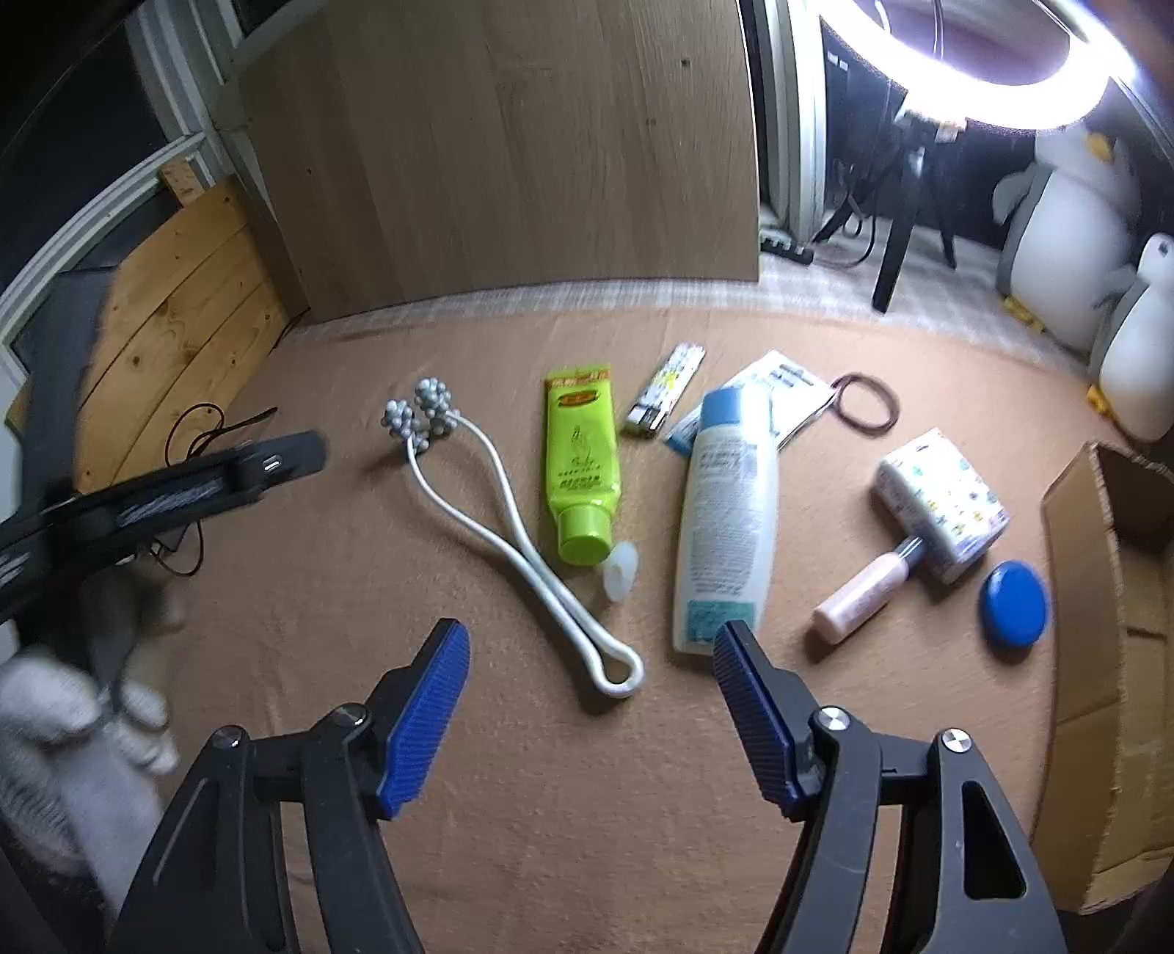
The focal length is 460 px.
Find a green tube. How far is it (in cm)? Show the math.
Pixel: (580, 425)
Edges: (545, 468), (618, 464)
Span in the image = sqrt((618 - 545)^2 + (468 - 464)^2) = 73 px
Physical span: about 4.3 cm
Distance from the camera = focal length * physical span / span in the image = 460 * 4.3 / 73 = 27.1 cm
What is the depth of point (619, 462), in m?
0.272
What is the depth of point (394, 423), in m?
0.279
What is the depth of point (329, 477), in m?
0.324
